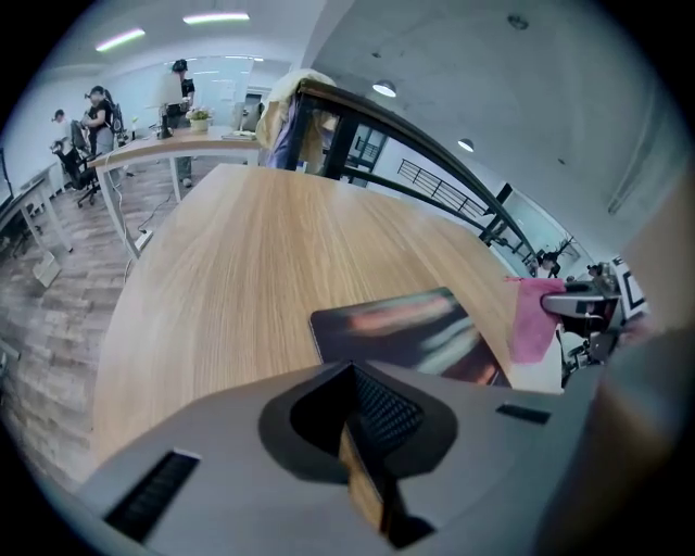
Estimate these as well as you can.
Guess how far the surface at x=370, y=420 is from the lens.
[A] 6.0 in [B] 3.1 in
[B]
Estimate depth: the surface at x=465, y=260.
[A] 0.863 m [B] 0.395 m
[B]
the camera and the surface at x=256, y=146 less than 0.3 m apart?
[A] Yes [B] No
[B]
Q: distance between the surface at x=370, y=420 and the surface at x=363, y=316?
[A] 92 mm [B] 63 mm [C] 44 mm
[A]
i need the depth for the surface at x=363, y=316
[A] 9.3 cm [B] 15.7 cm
[B]
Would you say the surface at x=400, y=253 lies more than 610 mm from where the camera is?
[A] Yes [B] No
[B]
